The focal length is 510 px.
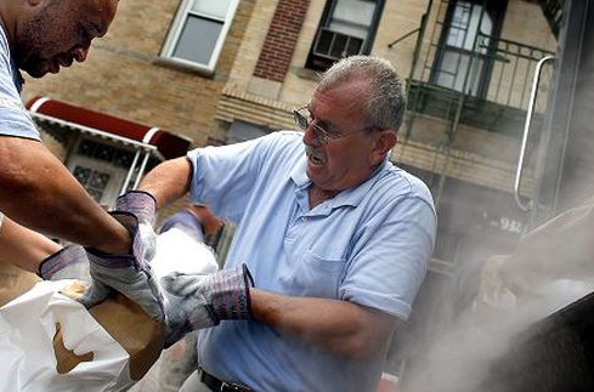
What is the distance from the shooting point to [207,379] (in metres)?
1.80

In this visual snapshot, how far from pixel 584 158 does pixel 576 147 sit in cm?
7

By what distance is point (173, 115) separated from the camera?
901 centimetres

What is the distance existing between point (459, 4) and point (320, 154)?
24.9 ft

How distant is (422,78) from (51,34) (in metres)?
6.78

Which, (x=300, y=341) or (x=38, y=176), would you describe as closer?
(x=38, y=176)

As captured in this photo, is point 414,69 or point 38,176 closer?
point 38,176

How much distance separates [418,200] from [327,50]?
275 inches

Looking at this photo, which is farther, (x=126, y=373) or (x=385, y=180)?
(x=385, y=180)

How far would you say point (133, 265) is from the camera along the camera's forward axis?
1.30 meters

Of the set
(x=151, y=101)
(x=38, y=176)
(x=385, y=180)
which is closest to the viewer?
(x=38, y=176)

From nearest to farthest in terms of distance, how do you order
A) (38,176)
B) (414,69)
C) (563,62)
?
(38,176), (563,62), (414,69)

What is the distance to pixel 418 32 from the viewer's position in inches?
308

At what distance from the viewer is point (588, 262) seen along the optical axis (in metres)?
1.58

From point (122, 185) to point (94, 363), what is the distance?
7727 millimetres

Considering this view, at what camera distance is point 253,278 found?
5.75 ft

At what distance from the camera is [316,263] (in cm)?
161

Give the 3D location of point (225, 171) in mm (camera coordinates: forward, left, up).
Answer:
(2065, 280, 98)

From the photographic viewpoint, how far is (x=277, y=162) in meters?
2.05

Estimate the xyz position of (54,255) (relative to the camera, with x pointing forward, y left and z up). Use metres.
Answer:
(1.89, 0.84, -0.21)

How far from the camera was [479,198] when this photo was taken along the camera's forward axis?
7.25 meters

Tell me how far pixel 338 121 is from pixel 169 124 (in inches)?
302

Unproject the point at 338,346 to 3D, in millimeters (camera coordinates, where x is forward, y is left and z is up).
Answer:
(1461, -120, -428)
